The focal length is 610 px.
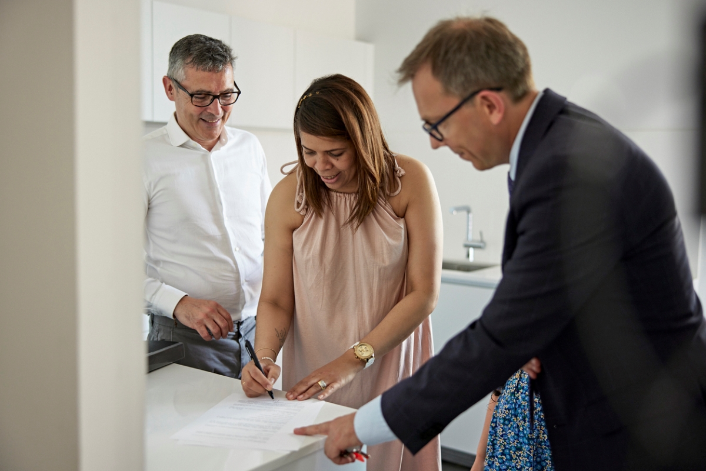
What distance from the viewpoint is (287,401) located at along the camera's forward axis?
1289 mm

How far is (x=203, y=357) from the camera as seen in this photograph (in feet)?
5.84

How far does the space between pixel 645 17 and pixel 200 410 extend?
9.08 feet

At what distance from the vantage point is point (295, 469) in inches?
41.2

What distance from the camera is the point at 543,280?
86 centimetres

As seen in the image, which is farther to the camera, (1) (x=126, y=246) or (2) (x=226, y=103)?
(2) (x=226, y=103)

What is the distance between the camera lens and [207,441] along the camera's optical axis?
1.07 meters

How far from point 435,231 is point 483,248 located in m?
2.05

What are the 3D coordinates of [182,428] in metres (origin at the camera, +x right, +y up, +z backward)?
(-0.31, -0.36, -1.13)

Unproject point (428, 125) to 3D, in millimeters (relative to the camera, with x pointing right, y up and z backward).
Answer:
(125, 182, -1014)

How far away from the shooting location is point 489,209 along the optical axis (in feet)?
11.4

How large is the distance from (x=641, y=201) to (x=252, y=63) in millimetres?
2594

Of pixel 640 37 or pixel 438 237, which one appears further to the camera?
pixel 640 37

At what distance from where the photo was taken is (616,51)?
3018 mm

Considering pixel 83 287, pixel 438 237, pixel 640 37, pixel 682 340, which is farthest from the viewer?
pixel 640 37

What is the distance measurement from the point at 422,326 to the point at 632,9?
7.19 ft

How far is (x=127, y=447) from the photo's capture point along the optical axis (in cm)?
61

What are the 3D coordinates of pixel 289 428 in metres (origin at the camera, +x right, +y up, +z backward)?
(-0.12, -0.36, -1.12)

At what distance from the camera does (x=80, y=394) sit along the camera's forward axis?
567 millimetres

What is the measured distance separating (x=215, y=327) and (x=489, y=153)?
935 mm

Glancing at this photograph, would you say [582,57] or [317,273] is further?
[582,57]

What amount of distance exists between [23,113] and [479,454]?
123 cm

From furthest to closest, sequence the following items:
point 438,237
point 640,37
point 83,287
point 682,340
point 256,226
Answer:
point 640,37 > point 256,226 > point 438,237 > point 682,340 > point 83,287
